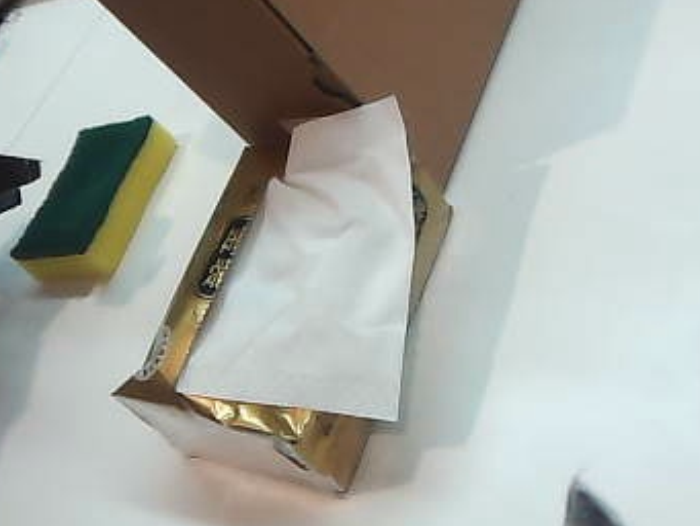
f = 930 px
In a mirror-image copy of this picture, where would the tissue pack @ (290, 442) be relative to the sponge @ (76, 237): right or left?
left
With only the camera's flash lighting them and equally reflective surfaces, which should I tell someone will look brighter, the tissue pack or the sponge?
the tissue pack
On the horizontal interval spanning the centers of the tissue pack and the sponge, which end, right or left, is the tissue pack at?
right
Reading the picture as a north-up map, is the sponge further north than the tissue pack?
yes
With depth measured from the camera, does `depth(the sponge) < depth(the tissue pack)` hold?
no
